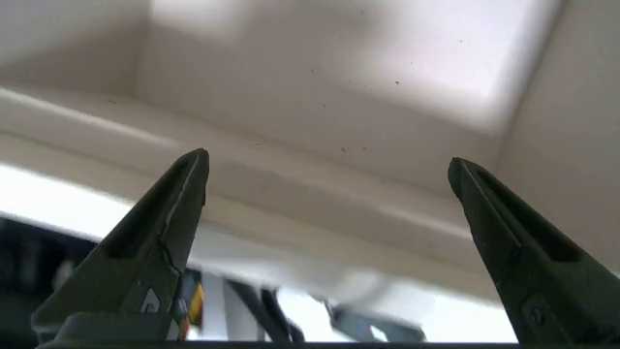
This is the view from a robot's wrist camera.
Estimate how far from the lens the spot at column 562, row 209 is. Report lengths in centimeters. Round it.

20 centimeters

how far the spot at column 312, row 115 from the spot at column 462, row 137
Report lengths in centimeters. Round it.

14 centimeters

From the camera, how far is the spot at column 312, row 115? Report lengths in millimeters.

275 millimeters

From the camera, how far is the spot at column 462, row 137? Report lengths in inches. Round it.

11 inches

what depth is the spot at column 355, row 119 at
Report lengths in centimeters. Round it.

28 centimeters

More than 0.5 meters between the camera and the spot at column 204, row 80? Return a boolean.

false

